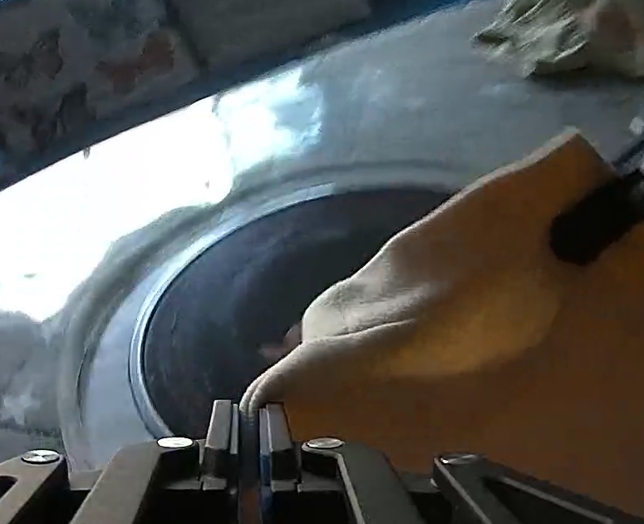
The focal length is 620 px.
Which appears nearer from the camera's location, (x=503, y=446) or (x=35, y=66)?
(x=503, y=446)

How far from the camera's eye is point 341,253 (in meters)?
0.345

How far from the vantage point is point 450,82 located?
520mm

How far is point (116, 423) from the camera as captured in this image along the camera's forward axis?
0.260 meters

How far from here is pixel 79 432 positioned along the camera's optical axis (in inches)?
10.18

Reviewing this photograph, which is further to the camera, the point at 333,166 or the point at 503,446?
the point at 333,166

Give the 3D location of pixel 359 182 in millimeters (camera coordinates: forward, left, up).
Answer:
(400, -25, 51)

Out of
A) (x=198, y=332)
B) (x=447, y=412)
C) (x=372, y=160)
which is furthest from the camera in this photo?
(x=372, y=160)

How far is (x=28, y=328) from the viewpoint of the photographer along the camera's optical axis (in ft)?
1.086

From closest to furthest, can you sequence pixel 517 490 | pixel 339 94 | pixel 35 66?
pixel 517 490 → pixel 339 94 → pixel 35 66

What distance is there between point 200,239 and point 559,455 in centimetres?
26.0

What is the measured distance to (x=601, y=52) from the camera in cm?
49.0

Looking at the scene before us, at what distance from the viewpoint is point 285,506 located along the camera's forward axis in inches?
3.96

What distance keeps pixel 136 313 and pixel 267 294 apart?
73 millimetres

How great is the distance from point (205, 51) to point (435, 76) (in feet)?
4.496

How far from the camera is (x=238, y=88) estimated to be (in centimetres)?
59.1

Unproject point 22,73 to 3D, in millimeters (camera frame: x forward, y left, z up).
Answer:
(1475, 798, 515)

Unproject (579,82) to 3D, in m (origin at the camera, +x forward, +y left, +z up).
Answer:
(0.481, -0.223, 0.151)

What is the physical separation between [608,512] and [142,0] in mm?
1810

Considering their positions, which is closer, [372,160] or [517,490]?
[517,490]

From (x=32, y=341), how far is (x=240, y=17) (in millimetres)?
1640

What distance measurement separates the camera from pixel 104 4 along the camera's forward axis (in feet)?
5.091

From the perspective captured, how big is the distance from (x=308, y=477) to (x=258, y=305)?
0.214 meters
